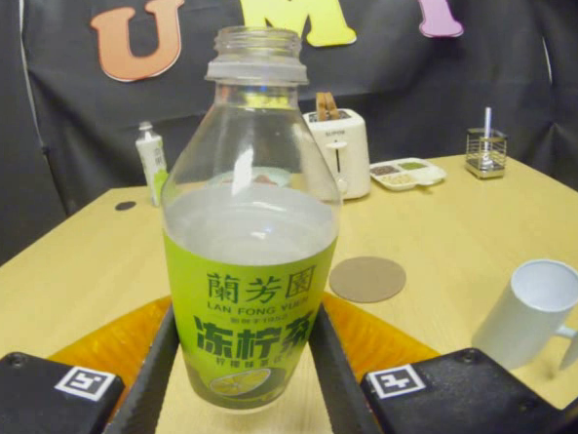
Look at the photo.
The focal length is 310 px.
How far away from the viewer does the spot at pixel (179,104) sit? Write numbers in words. Seven hundred sixty-two millimetres
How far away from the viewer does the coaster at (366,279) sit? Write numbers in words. Three hundred fifty-two millimetres
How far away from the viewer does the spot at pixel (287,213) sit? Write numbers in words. Eighty-four millimetres
